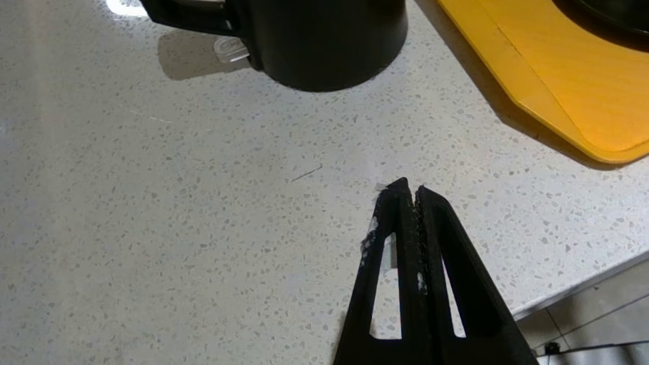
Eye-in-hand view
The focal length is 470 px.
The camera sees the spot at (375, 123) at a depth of 14.0 inches.
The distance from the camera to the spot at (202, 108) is 15.3 inches.
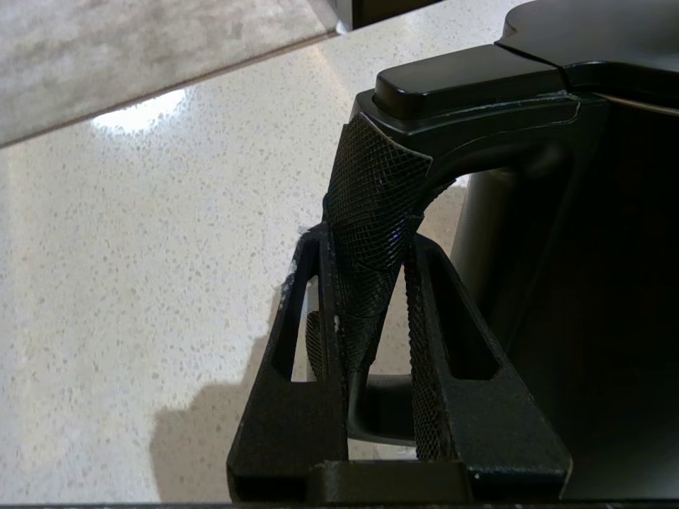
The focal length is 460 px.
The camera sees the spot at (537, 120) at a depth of 3.8 inches.
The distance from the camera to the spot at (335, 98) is 15.2 inches.
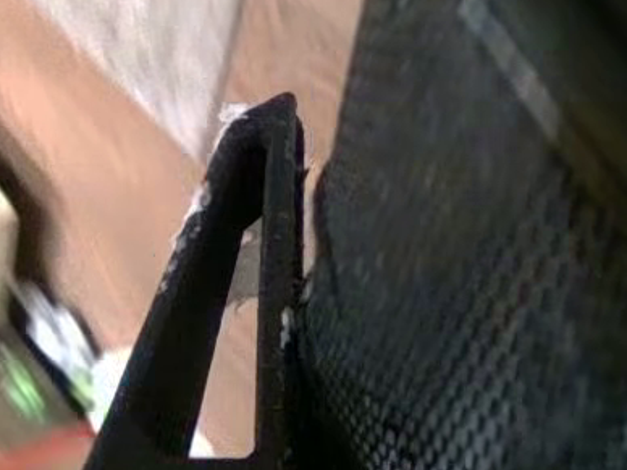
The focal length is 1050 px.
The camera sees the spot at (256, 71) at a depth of 78.6 inches.
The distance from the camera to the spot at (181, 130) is 88.3 inches.
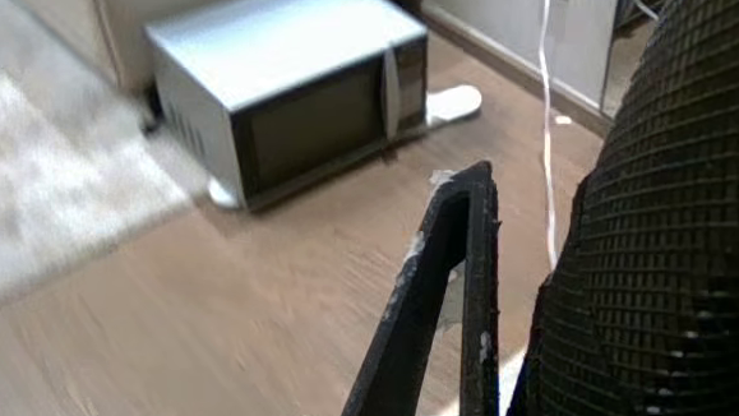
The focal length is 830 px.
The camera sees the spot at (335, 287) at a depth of 66.1 inches.
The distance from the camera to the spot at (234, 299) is 66.1 inches.
